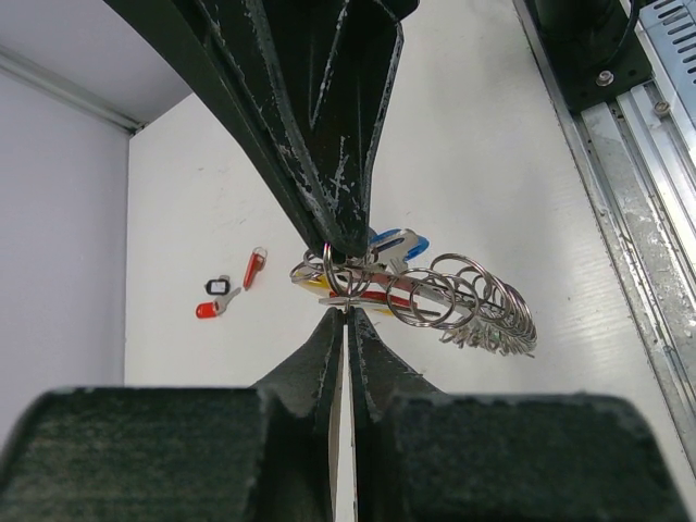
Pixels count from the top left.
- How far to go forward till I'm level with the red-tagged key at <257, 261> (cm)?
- 28.7 cm.
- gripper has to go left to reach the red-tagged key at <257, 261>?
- Yep.
